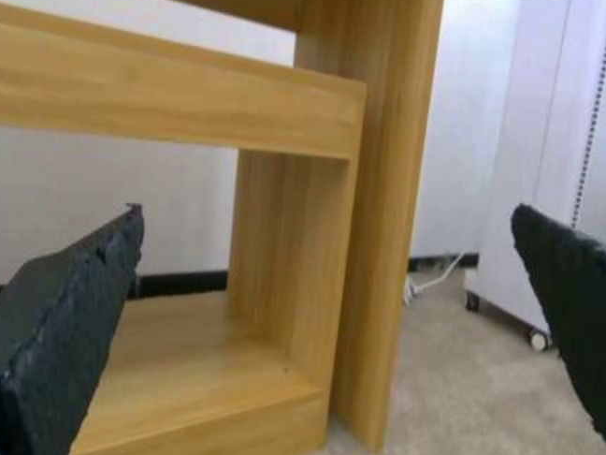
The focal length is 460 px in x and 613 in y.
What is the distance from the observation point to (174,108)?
521 mm

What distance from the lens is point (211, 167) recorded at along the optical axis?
1225 mm

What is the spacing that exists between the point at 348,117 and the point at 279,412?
0.350 meters

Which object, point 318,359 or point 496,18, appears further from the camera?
point 496,18

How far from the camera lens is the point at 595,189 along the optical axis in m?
1.202

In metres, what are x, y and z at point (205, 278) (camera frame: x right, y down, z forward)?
(-0.276, 0.108, 1.268)

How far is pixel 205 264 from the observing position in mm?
1266

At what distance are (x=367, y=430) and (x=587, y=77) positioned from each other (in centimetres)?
91.5

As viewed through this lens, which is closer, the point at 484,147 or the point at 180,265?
the point at 180,265

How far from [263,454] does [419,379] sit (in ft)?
1.505

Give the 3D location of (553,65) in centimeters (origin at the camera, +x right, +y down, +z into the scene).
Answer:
(68.3, -33.3, 124.3)

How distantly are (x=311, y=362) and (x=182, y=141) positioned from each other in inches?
14.39

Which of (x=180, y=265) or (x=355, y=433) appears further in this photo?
(x=180, y=265)

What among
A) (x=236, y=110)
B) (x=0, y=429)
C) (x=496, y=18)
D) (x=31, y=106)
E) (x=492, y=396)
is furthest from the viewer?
(x=496, y=18)

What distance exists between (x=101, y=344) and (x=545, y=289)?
0.104 meters

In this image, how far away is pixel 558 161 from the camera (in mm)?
1234

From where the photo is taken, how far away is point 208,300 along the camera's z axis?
0.984 meters

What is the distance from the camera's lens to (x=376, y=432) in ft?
2.491

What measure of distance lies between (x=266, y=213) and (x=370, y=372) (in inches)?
12.22

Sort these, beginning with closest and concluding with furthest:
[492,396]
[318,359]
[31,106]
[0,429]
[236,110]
[0,429] < [31,106] < [236,110] < [318,359] < [492,396]

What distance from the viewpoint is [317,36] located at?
0.854 meters

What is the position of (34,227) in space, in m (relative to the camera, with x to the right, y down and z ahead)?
(-0.619, 0.001, 1.021)

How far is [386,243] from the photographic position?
72.5cm
